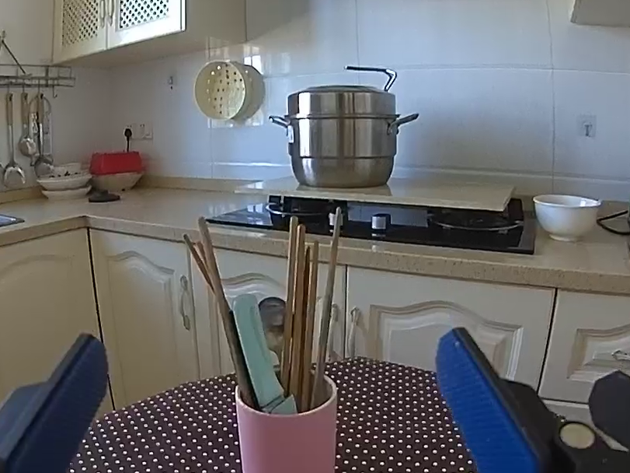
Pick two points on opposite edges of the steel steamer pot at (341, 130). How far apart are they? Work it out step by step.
Real size ≈ 30.1 cm
Edges: (291, 161), (395, 110)
Size in the image = sqrt((395 - 291)^2 + (161 - 110)^2) = 116 px
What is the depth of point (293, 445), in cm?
34.4
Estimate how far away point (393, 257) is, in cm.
89.3
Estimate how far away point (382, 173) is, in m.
1.195
